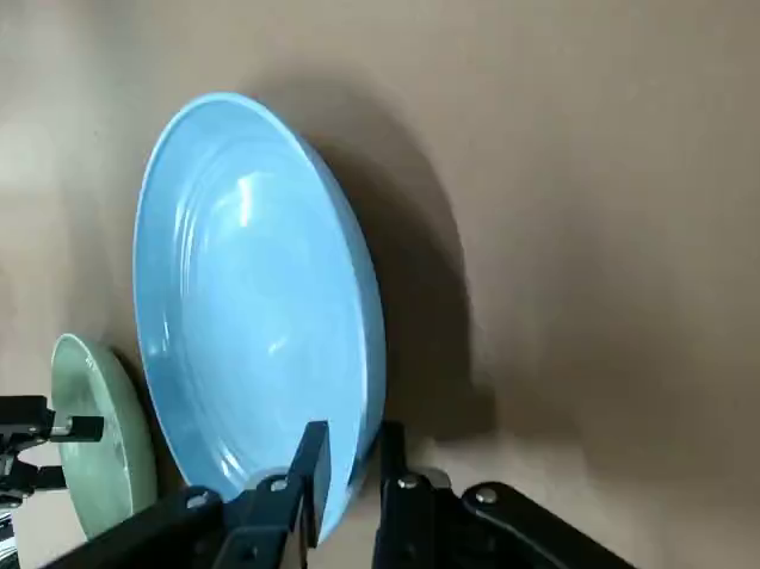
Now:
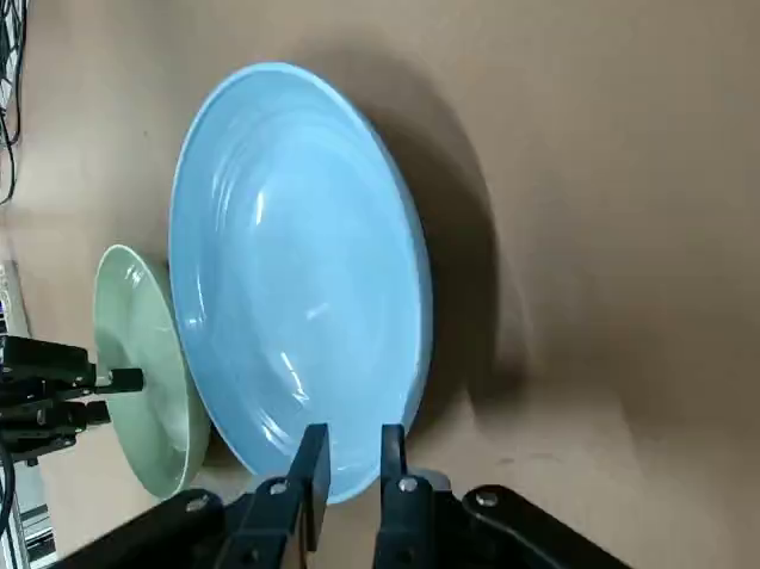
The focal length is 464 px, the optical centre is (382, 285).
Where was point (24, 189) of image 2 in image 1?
out of view
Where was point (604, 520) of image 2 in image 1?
hidden
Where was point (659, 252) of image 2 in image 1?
[492, 299]
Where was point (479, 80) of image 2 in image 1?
[365, 129]
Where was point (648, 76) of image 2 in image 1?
[487, 147]
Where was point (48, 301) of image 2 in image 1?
[7, 287]
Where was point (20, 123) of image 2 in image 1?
out of view
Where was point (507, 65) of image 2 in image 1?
[386, 119]
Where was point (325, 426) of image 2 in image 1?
on the gripper
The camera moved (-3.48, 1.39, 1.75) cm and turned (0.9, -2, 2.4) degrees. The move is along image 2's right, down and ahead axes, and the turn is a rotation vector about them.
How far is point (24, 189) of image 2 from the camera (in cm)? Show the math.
Same point in image 1: out of view, so can't triangulate
Depth by eye: about 68.5 cm
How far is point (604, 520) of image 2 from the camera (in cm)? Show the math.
Same point in image 1: hidden, so can't triangulate
Depth by eye: about 14.1 cm
